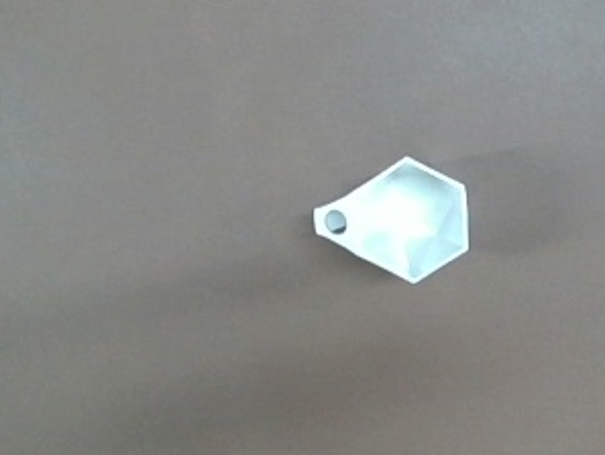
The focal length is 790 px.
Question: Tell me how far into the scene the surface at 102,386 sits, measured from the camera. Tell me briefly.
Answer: About 71.6 cm.

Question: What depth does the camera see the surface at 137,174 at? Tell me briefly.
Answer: 68.3 cm from the camera.

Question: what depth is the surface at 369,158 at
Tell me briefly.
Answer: Maybe 64.4 cm.

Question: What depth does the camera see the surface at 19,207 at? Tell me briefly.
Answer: Approximately 70.7 cm.

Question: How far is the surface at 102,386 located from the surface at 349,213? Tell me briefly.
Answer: Roughly 26.5 cm in a straight line.

